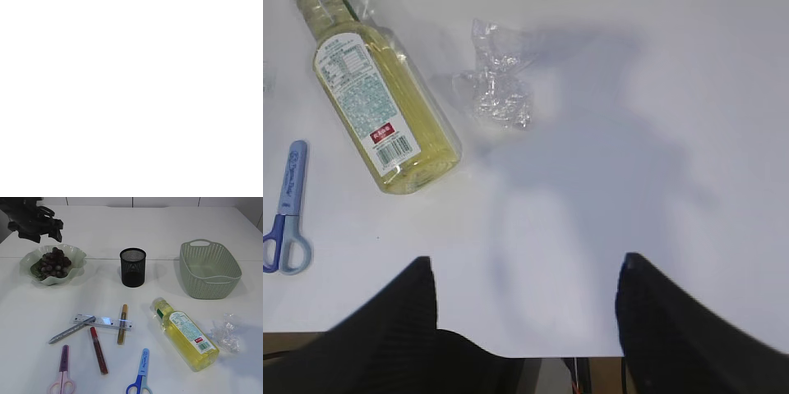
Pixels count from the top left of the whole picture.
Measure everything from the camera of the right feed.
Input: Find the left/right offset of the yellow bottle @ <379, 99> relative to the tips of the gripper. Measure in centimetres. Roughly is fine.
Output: left: 11 centimetres
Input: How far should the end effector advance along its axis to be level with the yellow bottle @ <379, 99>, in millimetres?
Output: approximately 210 millimetres
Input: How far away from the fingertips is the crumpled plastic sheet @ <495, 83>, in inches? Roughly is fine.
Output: approximately 10 inches
